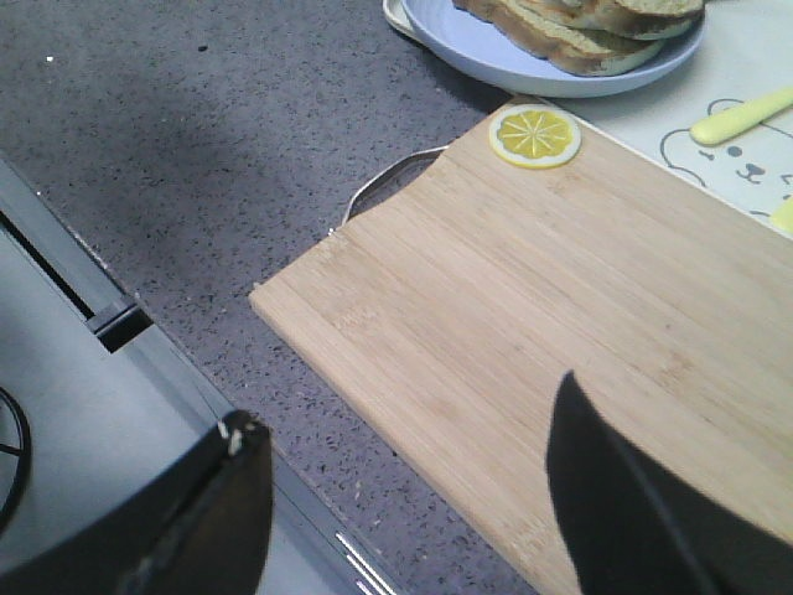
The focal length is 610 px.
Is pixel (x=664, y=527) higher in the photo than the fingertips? No.
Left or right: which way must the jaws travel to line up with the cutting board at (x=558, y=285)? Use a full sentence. Relative to the end effector, the cutting board at (x=558, y=285) falls on the right.
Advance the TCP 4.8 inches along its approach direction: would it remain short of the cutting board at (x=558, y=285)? Yes.
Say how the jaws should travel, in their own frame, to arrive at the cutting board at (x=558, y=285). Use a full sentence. In the end effector's own frame, reaching the cutting board at (x=558, y=285) takes a move of 3.3 inches to the right, 1.8 inches down and 8.3 inches forward.
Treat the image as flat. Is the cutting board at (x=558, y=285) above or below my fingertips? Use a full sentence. The cutting board at (x=558, y=285) appears above the fingertips in the image.
